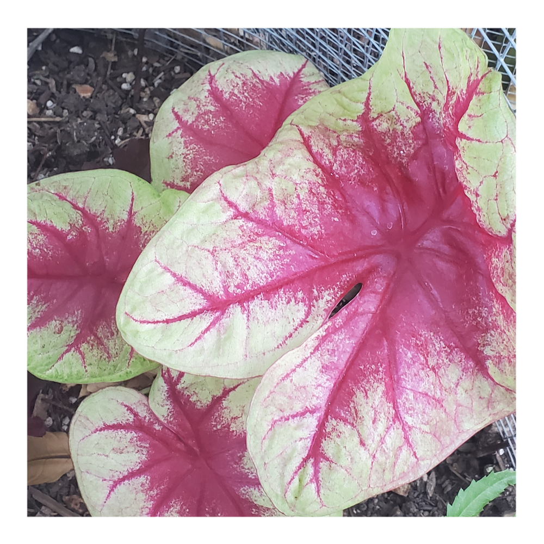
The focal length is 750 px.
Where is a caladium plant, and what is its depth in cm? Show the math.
Pixel: (287, 278)
Endpoints: (163, 513), (480, 53)
Apparent size = √((480 - 163)² + (513 - 53)²) = 559 px
Actual size ≈ 34.4 cm
Distance from the camera = focal length × actual size / apparent size = 750 × 34.4 / 559 = 46.2 cm
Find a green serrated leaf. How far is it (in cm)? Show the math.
Pixel: (480, 494)
Endpoints: (447, 515), (514, 471)
Apparent size = √((514 - 447)² + (515 - 471)²) = 80 px
Actual size ≈ 5.7 cm
Distance from the camera = focal length × actual size / apparent size = 750 × 5.7 / 80 = 53.4 cm
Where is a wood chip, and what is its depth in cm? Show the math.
Pixel: (51, 503)
Endpoints: (28, 489), (80, 517)
Apparent size = √((80 - 28)² + (517 - 489)²) = 59 px
Actual size ≈ 4.3 cm
Distance from the camera = focal length × actual size / apparent size = 750 × 4.3 / 59 = 54.7 cm
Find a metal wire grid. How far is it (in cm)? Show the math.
Pixel: (333, 64)
Endpoints: (117, 31), (512, 110)
Apparent size = √((512 - 117)² + (110 - 31)²) = 403 px
Actual size ≈ 30.1 cm
Distance from the camera = focal length × actual size / apparent size = 750 × 30.1 / 403 = 56.0 cm
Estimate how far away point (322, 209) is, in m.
0.465
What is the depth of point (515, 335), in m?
0.462
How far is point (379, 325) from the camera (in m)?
0.465
